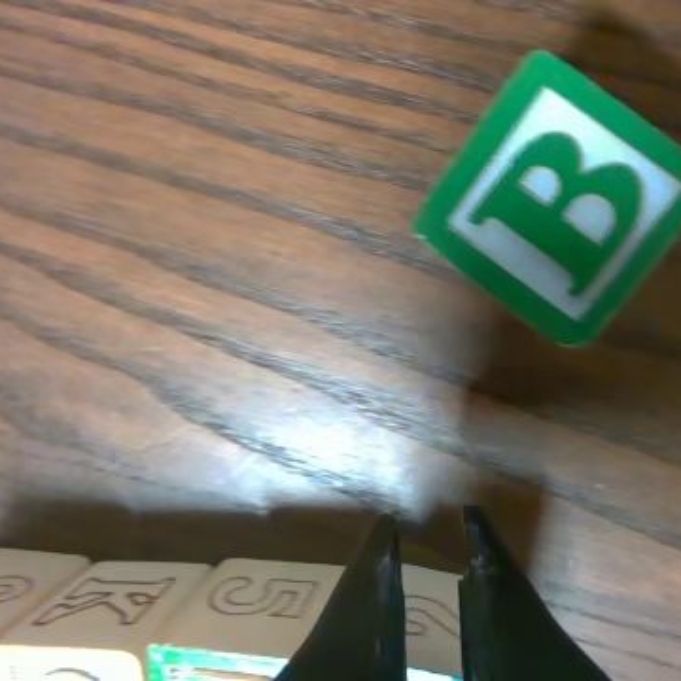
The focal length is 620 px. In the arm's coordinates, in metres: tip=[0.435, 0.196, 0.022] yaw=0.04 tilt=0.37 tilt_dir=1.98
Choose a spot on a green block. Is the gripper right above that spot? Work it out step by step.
Green block: pixel (572, 192)
Spot straight below the gripper: (431, 500)
Error right in the image ≈ 0.022 m
Error up in the image ≈ 0.055 m
Image right, in the arm's axes = (cos(yaw), sin(yaw)) = (cos(0.04), sin(0.04)) = (0.999, 0.040)
Image up, in the arm's axes = (-sin(yaw), cos(yaw)) = (-0.040, 0.999)
Move = error right × image right + error up × image up = 0.022 × (0.999, 0.040) + 0.055 × (-0.040, 0.999) = (0.020, 0.056) m
New position = tip + move = (0.435, 0.196) + (0.020, 0.056) = (0.455, 0.252) m
Distance to move = √(0.020² + 0.056²) = 0.059 m
Lined up (within 0.02 m)? 0.059 ≥ 0.02, so no
